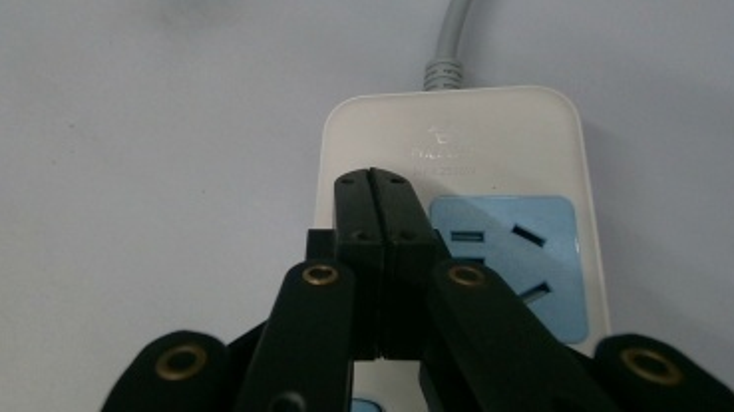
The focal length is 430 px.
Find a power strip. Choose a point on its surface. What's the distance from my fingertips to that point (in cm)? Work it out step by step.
Where the fingertips would meet: pixel (357, 198), depth ≈ 11.2 cm
Power strip: pixel (484, 146), depth ≈ 11.5 cm
Ahead = object depth - fingertip depth = 11.5 - 11.2 = 0.3 cm
Right of the fingertips ≈ 3.4 cm
Down from the fingertips ≈ -1.4 cm
Total distance = √(ahead² + right² + down²) = √(0.3² + 3.4² + (-1.4)²) = 3.7 cm
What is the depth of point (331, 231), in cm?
9.2
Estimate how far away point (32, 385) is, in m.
0.15
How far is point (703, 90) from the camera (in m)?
0.13
